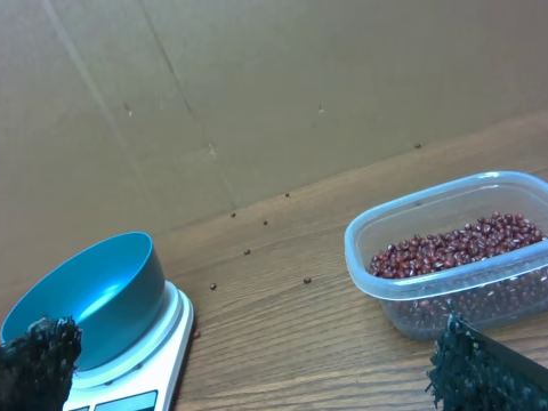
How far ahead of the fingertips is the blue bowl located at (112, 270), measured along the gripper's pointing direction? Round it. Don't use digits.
thirty-one centimetres
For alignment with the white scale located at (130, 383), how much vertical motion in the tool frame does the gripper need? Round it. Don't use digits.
down by twenty-two centimetres
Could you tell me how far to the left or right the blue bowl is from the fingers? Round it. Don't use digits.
left by nineteen centimetres
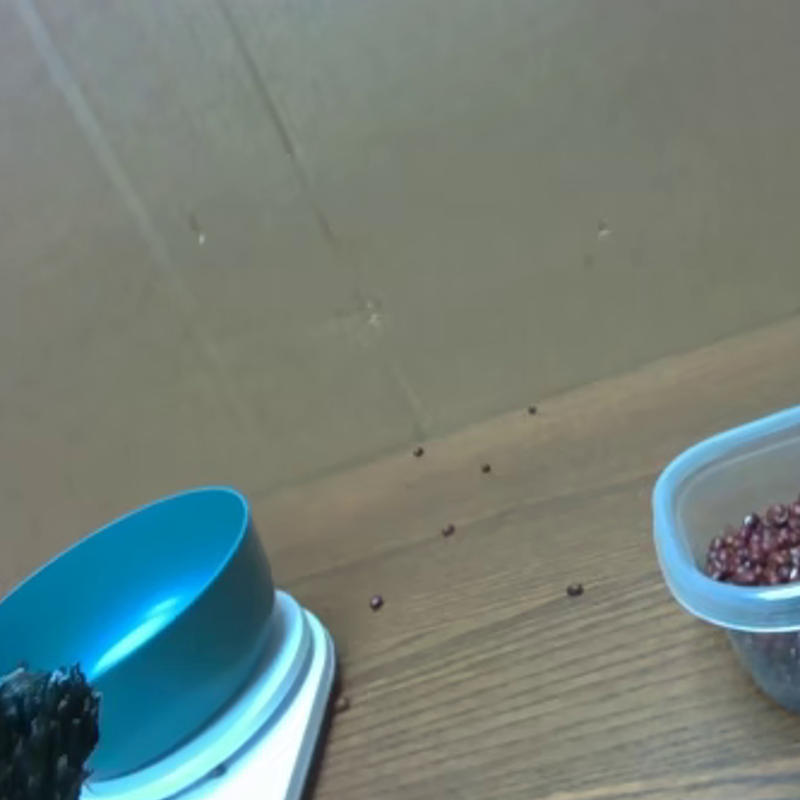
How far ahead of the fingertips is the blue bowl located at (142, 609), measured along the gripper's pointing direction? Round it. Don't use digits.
thirty centimetres
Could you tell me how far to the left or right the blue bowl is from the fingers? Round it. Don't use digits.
left by twenty centimetres
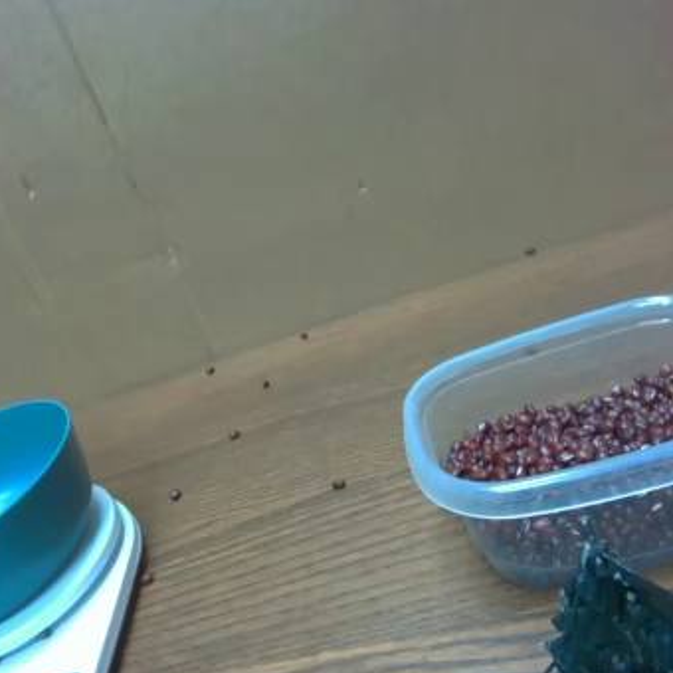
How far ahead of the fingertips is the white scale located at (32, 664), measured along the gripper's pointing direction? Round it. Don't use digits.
seventeen centimetres
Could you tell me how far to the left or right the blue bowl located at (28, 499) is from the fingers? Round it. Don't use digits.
left by twelve centimetres
